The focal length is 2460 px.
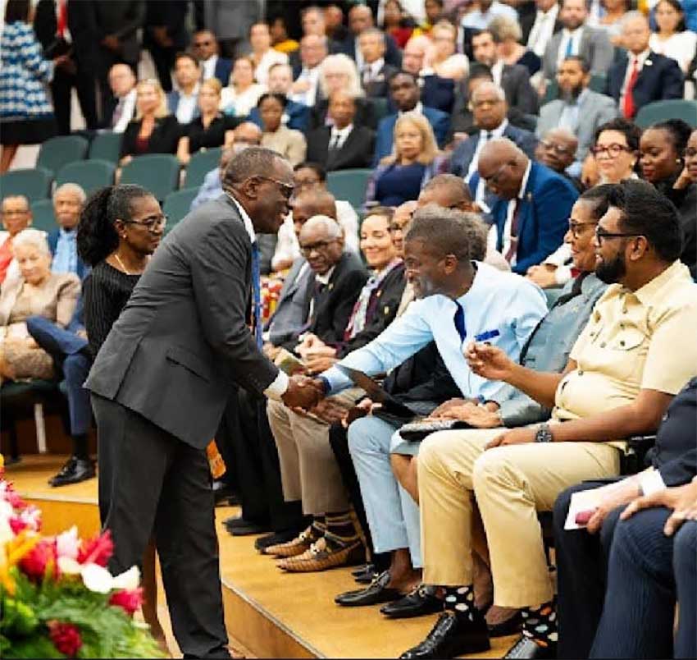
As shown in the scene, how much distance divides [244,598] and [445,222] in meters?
1.25

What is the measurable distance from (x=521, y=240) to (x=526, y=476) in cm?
357

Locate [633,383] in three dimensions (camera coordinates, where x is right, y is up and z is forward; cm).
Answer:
(71, -13, 613)

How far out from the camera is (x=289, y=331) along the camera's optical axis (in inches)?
375

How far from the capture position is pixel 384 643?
15.7ft

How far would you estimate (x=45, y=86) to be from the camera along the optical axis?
17785 mm

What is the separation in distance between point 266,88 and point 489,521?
36.4 ft

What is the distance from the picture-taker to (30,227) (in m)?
14.1

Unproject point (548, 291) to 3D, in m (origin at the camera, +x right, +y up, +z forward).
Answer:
(0.65, 0.13, 7.93)

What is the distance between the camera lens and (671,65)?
13234 mm

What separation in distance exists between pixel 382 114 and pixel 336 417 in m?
7.42

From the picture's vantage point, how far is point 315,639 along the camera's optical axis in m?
4.11

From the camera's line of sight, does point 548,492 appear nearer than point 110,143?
Yes

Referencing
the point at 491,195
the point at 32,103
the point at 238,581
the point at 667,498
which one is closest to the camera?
the point at 667,498

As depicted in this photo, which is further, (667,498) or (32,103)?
(32,103)

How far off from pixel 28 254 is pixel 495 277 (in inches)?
186

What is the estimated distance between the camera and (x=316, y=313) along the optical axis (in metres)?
9.11

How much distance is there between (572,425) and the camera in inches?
241

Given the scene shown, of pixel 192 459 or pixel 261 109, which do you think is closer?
pixel 192 459

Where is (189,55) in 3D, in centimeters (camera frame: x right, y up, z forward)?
(-118, 202, 1811)

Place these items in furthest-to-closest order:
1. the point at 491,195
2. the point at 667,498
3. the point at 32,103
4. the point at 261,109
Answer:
the point at 32,103 > the point at 261,109 > the point at 491,195 > the point at 667,498

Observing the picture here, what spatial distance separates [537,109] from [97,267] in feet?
25.4

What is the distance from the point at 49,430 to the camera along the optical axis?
12255mm
